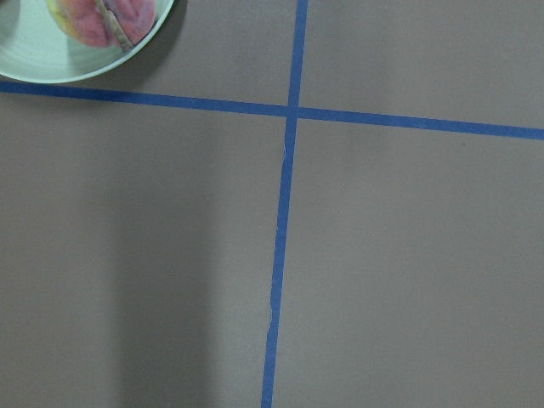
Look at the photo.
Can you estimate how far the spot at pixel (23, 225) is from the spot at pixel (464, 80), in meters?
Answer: 0.441 meters or so.
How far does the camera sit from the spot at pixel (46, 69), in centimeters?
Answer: Somewhere near 34.6 centimeters.
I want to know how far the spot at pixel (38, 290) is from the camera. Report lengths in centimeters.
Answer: Close to 37.1 centimeters.
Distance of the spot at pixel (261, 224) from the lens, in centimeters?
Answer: 37.6 centimeters from the camera.
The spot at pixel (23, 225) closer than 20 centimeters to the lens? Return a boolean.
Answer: False
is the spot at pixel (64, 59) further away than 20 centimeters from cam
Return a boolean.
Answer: True
